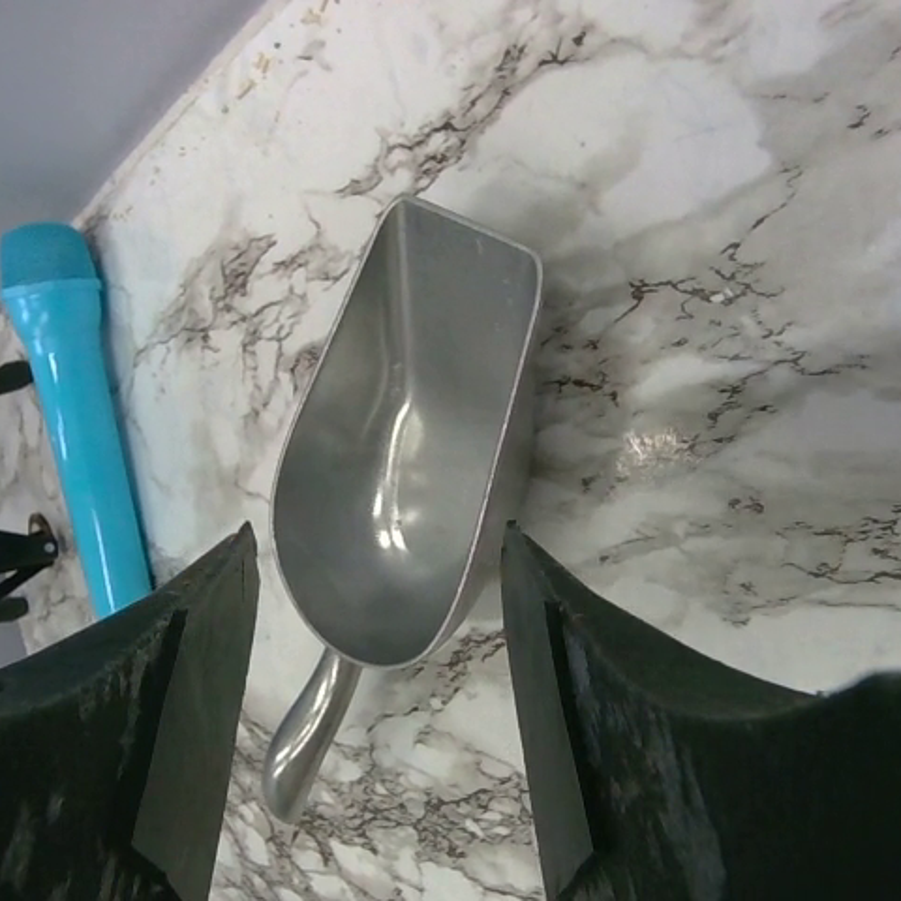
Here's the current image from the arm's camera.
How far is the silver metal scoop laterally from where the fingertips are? right by 5 mm
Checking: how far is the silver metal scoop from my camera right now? 259 mm
